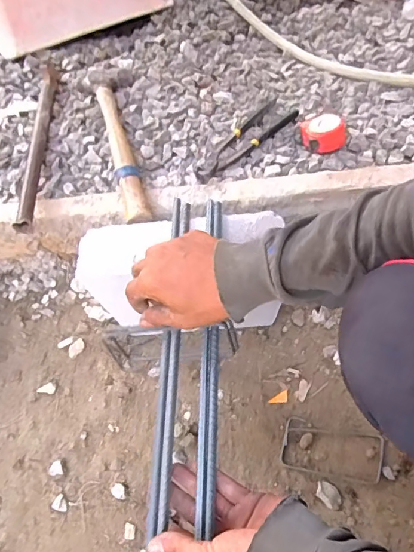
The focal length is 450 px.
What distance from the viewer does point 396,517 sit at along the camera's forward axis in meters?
0.547

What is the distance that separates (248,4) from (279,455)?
105.9 cm

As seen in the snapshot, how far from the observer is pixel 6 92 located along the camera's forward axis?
3.235ft

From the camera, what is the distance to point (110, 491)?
24.99 inches

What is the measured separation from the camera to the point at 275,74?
939mm

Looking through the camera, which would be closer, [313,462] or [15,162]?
[313,462]

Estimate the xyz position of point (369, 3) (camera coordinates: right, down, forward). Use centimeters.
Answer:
(38.0, -61.5, 105.1)

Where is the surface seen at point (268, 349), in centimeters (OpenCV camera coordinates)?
(10.2, 12.1, 70.1)

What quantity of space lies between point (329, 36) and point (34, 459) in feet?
3.356

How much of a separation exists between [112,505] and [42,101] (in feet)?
2.296

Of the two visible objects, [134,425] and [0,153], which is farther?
[0,153]

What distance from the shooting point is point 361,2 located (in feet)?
3.485

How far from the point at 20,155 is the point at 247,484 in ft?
2.240

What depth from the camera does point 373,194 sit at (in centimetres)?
37.5

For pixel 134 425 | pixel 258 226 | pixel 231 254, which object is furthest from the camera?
pixel 134 425

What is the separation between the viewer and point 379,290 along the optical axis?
0.304m

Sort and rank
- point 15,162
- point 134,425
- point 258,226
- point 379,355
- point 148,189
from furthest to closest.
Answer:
point 15,162 > point 148,189 > point 134,425 > point 258,226 > point 379,355

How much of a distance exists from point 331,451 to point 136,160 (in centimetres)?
56.9

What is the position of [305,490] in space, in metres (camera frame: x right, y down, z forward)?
(0.140, 0.303, 0.587)

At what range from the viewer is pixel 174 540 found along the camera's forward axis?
0.364 metres

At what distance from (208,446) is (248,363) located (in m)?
0.277

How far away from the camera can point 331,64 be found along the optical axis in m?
0.941
